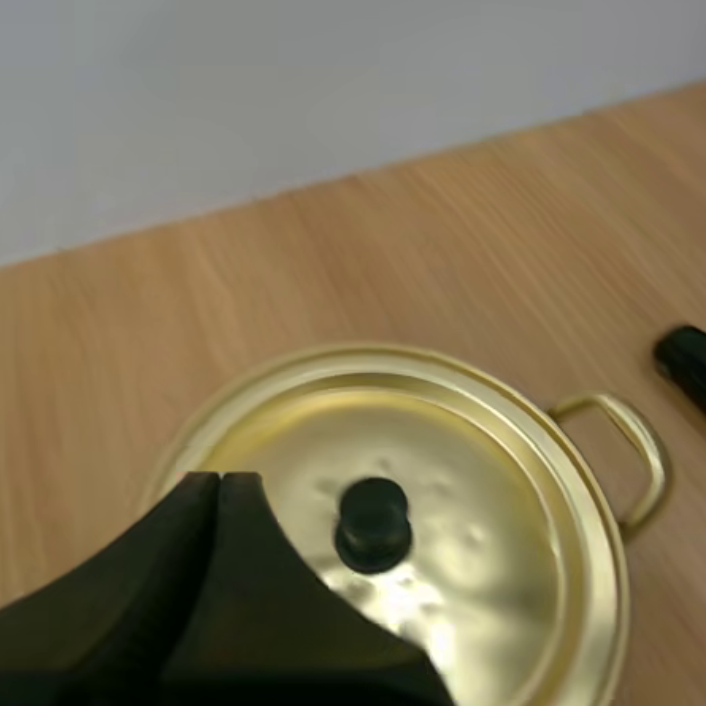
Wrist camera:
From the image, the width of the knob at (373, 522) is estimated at 0.026 m.
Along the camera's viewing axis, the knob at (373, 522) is 0.210 m out.
